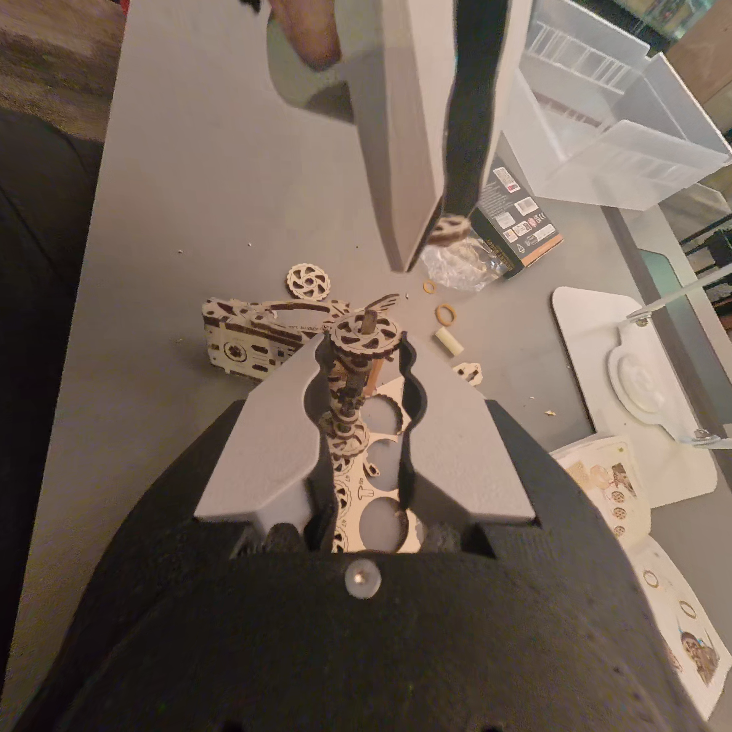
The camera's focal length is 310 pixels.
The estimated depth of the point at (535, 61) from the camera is 418 mm.
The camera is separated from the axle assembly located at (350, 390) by 156 mm.
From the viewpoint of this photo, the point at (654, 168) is 387 mm away.
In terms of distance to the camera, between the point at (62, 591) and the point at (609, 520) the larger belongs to the point at (609, 520).
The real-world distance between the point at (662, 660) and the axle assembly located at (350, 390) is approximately 126 mm.
